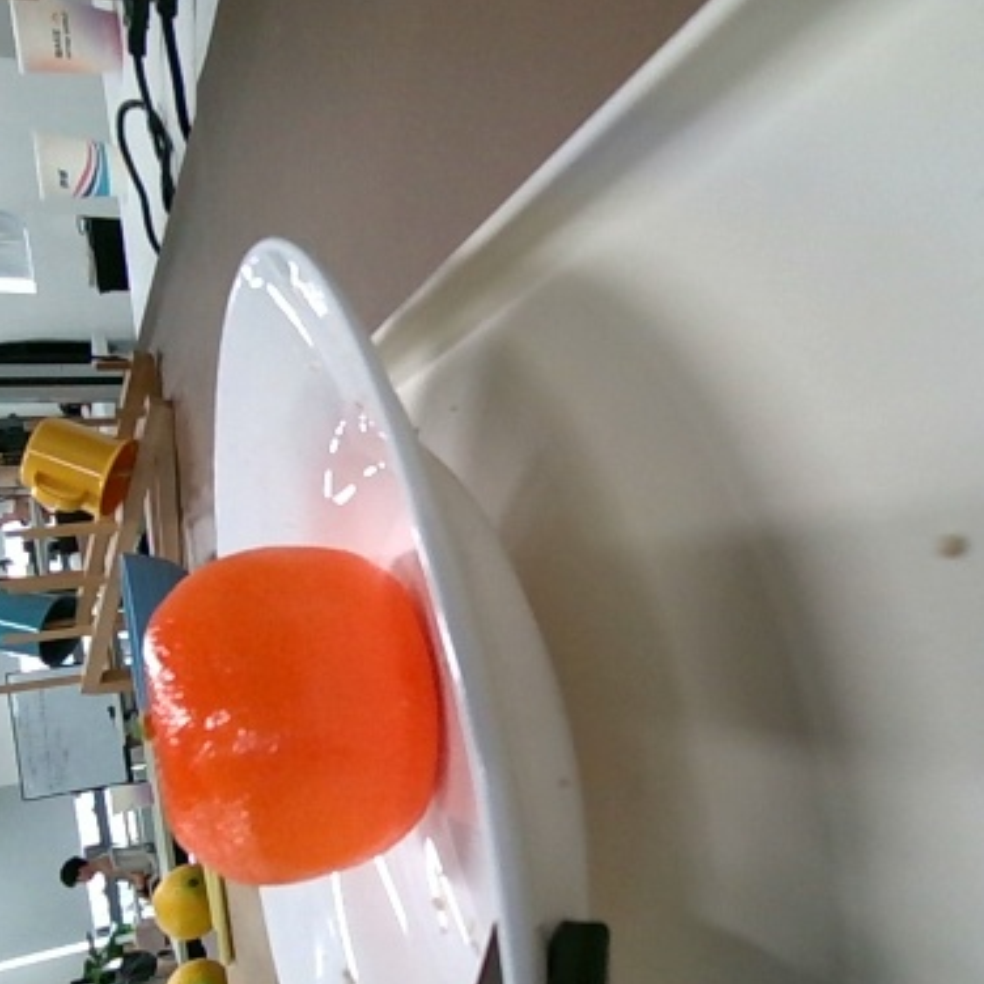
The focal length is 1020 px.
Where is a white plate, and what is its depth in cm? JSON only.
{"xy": [320, 461], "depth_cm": 24.6}
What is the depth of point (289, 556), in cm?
21.3
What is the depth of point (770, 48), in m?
0.13
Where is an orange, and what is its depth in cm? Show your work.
Location: (291, 705)
Endpoints: (271, 549), (317, 873)
Span in the image = √((317 - 271)² + (873 - 549)²) = 327 px
Physical span ≈ 6.8 cm
Depth = focal length · physical span / span in the image = 1020 · 6.8 / 327 = 21.2 cm
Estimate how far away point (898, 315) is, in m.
0.12
